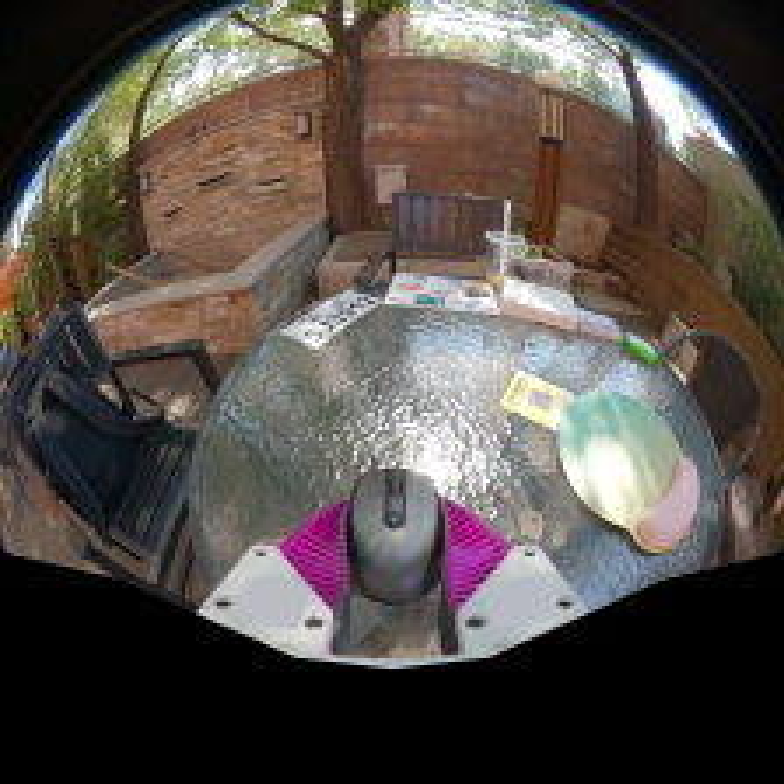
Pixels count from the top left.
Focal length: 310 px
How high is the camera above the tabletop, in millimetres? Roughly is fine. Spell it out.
Two hundred forty-eight millimetres
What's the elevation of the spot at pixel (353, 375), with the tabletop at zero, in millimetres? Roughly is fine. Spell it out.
Zero millimetres
